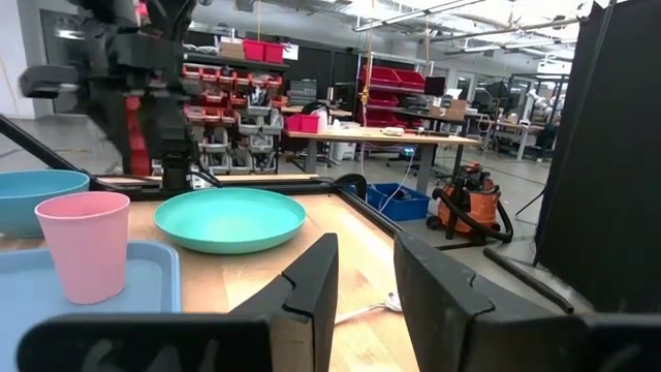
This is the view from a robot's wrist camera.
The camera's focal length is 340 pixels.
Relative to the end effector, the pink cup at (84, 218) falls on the left.
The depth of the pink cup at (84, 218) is 0.328 metres.
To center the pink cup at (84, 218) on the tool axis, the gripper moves 0.257 metres to the left and 0.088 metres down.
